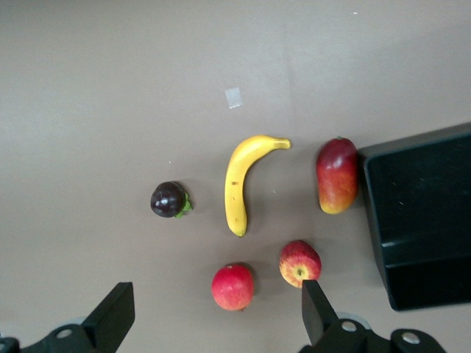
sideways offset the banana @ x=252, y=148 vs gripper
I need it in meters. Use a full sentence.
With respect to the gripper tips, the lateral displacement of the banana @ x=252, y=148 is 0.034 m to the right.
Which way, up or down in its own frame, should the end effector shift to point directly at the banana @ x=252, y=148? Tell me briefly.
Move the gripper up.
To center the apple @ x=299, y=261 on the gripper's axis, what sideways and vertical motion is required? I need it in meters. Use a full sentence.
The gripper should go 0.110 m to the right and 0.095 m down.
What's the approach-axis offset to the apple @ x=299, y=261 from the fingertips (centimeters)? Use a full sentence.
Moving straight along its axis, the tool tip reaches the level of the apple @ x=299, y=261 after 28.7 cm.
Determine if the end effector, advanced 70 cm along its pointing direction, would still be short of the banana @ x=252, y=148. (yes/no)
no
